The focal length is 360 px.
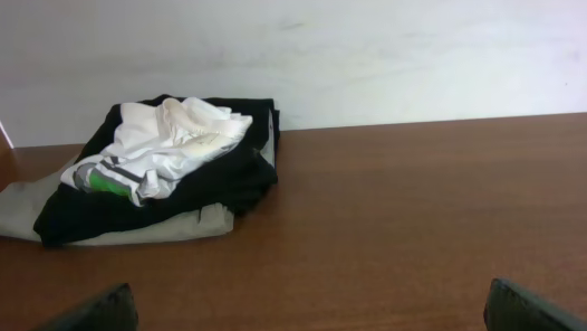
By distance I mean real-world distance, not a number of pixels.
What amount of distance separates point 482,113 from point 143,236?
0.553 m

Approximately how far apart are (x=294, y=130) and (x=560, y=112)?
46.1 cm

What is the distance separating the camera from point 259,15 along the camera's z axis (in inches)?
21.75

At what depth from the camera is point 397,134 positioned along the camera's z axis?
0.580 metres

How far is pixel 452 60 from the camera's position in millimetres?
565

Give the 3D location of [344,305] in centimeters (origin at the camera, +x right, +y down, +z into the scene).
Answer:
(4.3, 11.7, 29.8)

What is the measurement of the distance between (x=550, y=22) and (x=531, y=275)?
16.85 inches

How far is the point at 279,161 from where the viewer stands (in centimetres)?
53.9

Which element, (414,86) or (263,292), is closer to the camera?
(263,292)

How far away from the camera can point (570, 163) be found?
456 millimetres

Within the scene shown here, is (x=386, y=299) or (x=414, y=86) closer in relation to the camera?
(x=386, y=299)

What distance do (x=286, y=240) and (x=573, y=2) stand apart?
0.548 meters

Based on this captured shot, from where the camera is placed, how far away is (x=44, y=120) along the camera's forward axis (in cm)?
65.5

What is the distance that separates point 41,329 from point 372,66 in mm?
569

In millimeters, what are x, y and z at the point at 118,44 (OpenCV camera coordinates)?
(-273, -190, 585)

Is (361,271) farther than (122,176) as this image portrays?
No

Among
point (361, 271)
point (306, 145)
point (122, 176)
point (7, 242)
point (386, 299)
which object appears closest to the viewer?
point (386, 299)

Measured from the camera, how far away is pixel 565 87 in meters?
0.575

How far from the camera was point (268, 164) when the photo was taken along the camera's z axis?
41.4 cm

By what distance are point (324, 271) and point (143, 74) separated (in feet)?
1.499

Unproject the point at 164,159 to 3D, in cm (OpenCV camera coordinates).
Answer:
(-13.9, -0.7, 40.2)

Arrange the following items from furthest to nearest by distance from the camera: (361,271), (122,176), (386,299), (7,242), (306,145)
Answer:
(306,145), (7,242), (122,176), (361,271), (386,299)

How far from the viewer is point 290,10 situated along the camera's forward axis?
21.54 inches
